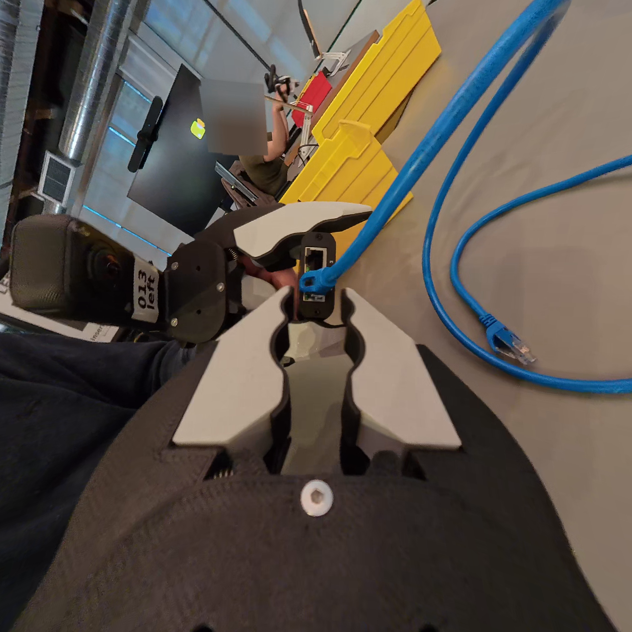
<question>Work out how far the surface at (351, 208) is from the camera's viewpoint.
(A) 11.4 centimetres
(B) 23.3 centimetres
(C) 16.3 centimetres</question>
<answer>(C) 16.3 centimetres</answer>
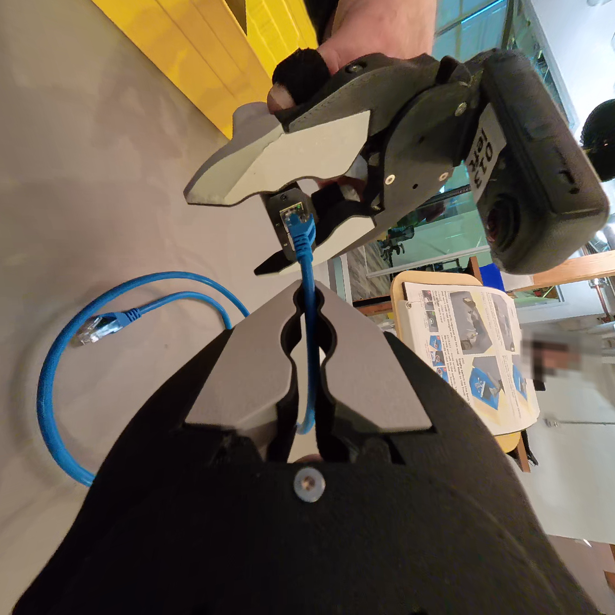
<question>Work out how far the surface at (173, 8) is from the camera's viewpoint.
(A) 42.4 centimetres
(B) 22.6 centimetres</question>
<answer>(B) 22.6 centimetres</answer>
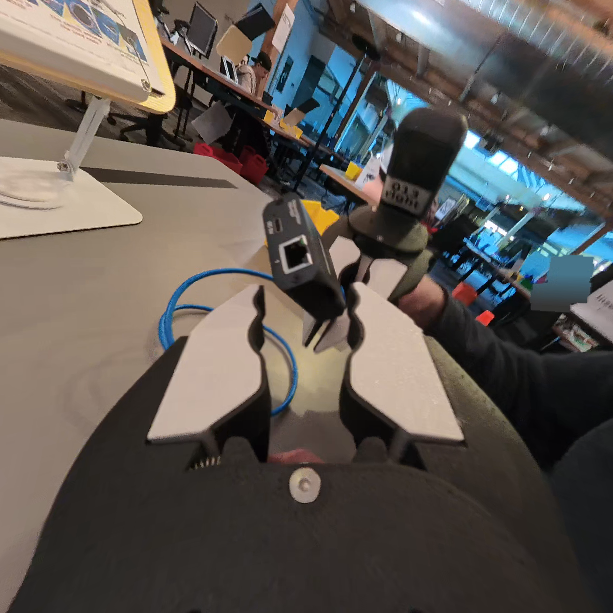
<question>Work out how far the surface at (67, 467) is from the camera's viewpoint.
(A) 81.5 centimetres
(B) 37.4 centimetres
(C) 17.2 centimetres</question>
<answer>(C) 17.2 centimetres</answer>
